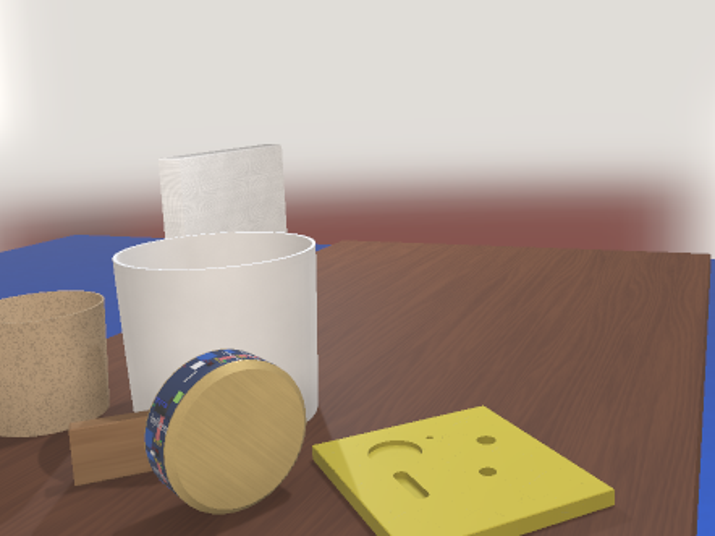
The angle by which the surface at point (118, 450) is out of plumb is 0°.
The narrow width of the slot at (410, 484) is 9 millimetres.
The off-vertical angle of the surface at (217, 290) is 2°.
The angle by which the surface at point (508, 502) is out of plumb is 90°.
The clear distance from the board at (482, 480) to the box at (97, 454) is 89 millimetres.
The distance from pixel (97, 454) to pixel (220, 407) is 111 millimetres.
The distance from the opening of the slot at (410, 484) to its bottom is 4 millimetres.
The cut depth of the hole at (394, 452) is 3 millimetres.
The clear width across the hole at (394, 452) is 33 millimetres.
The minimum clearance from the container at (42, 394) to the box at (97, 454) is 80 millimetres.
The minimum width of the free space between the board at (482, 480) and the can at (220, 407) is 21 millimetres.
